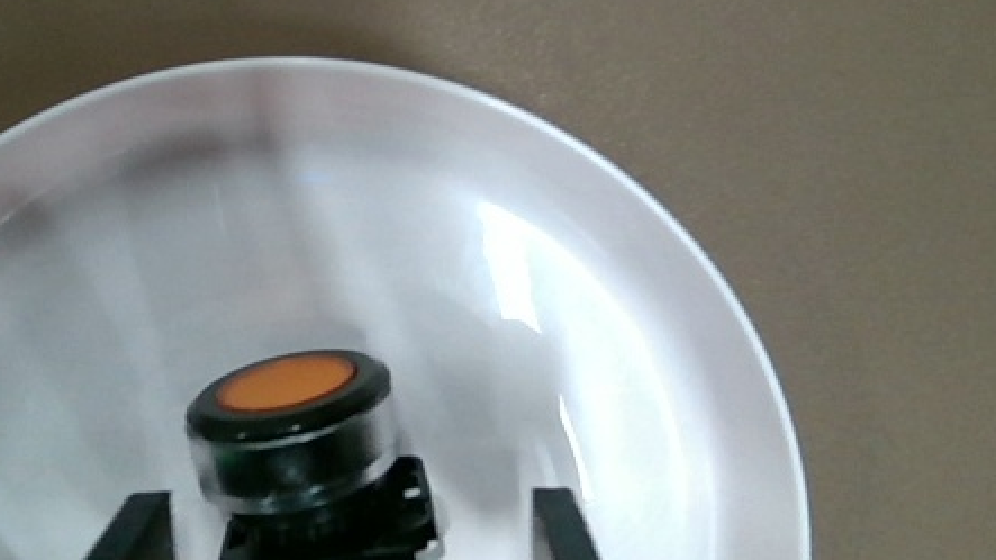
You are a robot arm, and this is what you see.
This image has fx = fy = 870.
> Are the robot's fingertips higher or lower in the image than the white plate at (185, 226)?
lower
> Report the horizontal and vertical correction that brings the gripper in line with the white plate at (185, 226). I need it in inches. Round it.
1 to the left, 2 up
